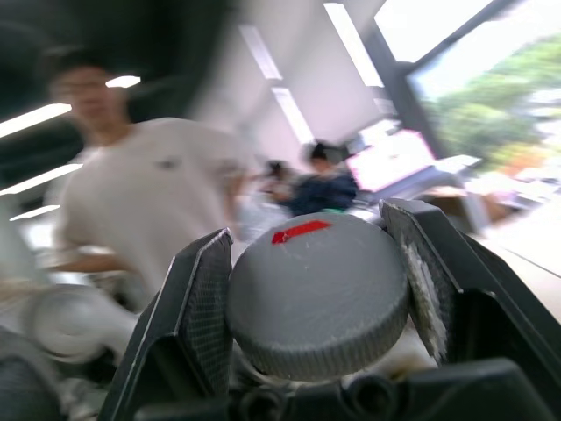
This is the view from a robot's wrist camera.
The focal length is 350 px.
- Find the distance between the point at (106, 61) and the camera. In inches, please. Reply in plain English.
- Relative to the camera, the point at (106, 61) sits at a depth of 43 in.
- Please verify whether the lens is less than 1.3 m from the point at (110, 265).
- Yes
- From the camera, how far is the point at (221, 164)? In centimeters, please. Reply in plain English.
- The camera sees the point at (221, 164) at a depth of 114 cm.
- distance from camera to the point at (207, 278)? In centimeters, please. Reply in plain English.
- Relative to the camera, the point at (207, 278) sits at a depth of 8 cm.
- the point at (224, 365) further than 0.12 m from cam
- No
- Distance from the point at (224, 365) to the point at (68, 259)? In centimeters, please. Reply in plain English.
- From the point at (68, 259) to the point at (224, 365) it is 110 cm.
